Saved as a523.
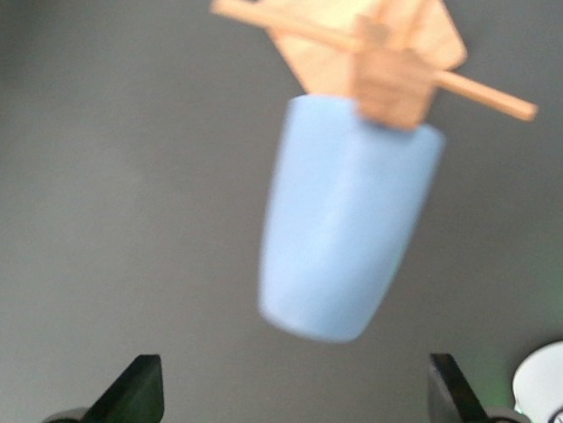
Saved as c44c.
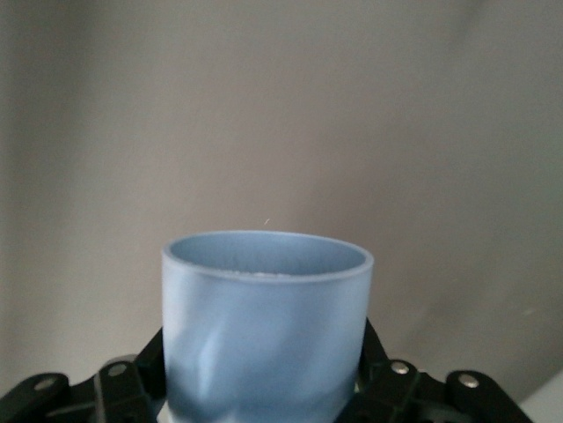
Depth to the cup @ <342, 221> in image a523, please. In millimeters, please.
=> Approx. 203 millimeters.
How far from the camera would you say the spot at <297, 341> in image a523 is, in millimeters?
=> Approx. 652 millimeters.
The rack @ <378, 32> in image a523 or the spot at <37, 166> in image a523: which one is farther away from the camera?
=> The spot at <37, 166> in image a523.
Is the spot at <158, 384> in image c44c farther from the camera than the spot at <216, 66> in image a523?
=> Nope.
